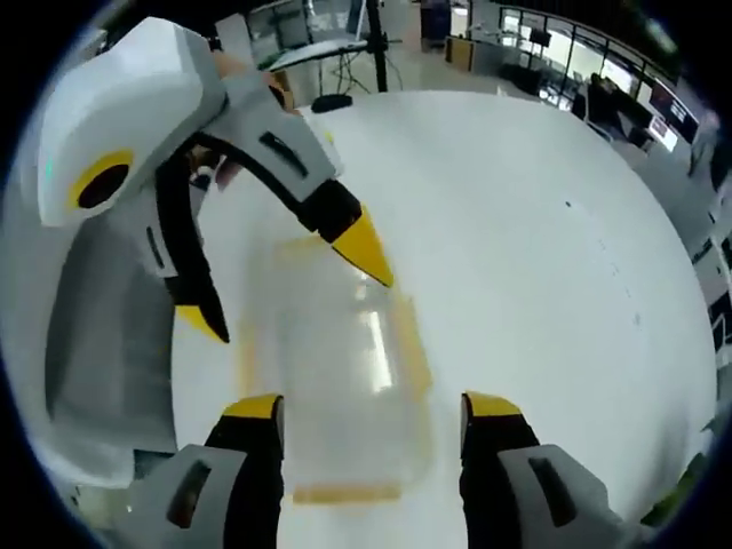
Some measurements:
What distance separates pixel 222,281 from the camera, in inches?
around 10.0 in
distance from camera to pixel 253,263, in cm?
around 26.3 cm
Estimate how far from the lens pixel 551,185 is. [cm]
around 29.6 cm
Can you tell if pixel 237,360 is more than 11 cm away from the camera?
yes
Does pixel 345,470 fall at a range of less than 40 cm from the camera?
yes
